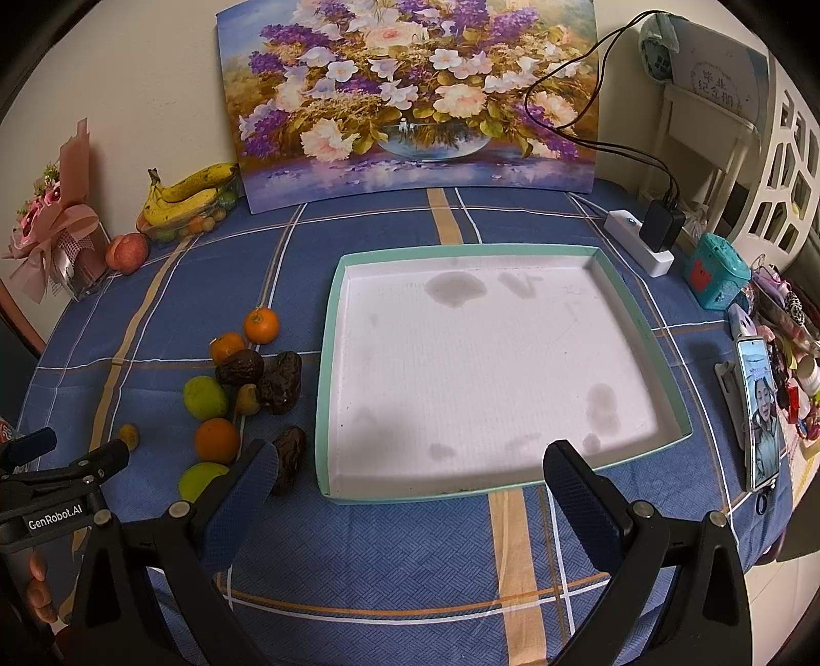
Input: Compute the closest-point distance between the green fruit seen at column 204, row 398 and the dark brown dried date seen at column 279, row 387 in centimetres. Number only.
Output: 3
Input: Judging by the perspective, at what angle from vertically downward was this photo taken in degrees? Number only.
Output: 38
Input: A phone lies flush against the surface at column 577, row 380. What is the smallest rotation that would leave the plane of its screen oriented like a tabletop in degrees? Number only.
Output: 0
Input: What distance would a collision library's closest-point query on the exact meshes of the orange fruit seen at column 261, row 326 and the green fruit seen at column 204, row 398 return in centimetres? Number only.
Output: 5
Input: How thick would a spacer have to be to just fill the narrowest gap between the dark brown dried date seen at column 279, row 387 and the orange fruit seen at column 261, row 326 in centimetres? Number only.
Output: 3
